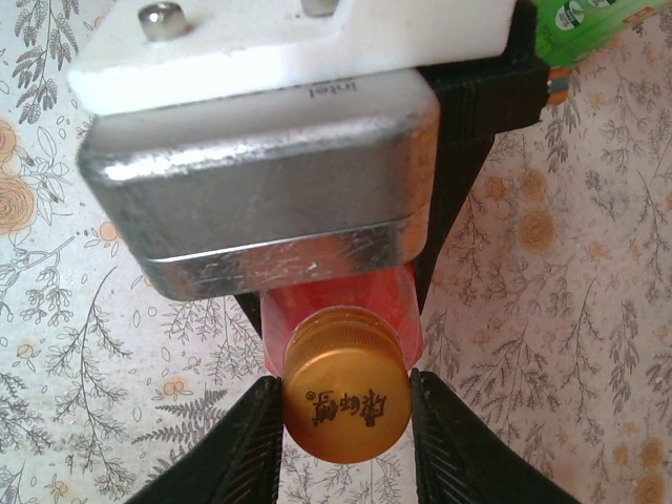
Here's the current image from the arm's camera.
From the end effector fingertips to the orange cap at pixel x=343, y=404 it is 8 mm.
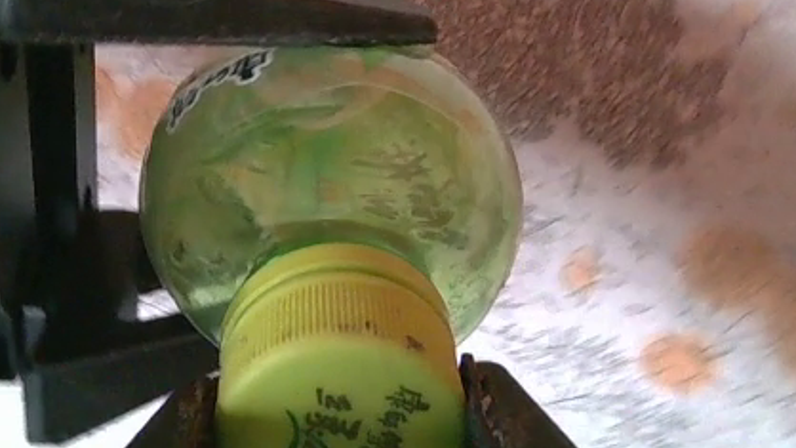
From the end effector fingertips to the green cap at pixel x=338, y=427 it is 11 mm.
